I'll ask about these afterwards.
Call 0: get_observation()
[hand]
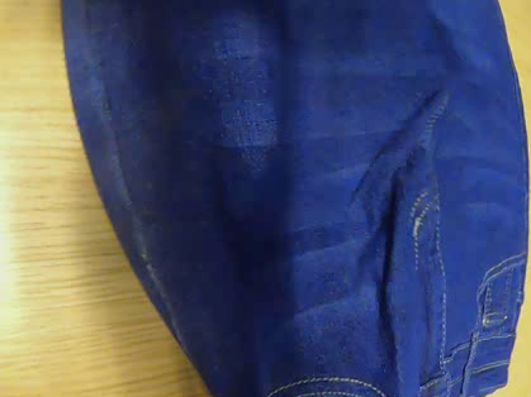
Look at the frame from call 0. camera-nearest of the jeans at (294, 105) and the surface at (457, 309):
The jeans at (294, 105)
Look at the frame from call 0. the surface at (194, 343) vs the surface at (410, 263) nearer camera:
The surface at (194, 343)
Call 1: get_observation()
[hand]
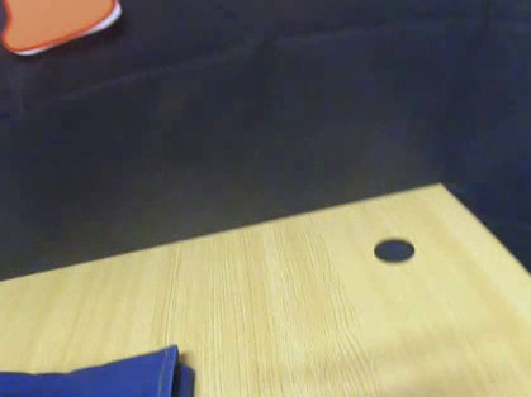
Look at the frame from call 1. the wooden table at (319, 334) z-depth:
42 cm
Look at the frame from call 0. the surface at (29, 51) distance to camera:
11 cm
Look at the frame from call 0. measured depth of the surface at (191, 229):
13 cm
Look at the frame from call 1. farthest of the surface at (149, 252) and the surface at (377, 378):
The surface at (149, 252)
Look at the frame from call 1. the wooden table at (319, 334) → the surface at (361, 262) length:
13 cm
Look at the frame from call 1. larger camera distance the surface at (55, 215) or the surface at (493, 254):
The surface at (55, 215)
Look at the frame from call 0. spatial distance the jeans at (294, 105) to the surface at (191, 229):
7 cm
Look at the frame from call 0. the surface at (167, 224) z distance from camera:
13 cm
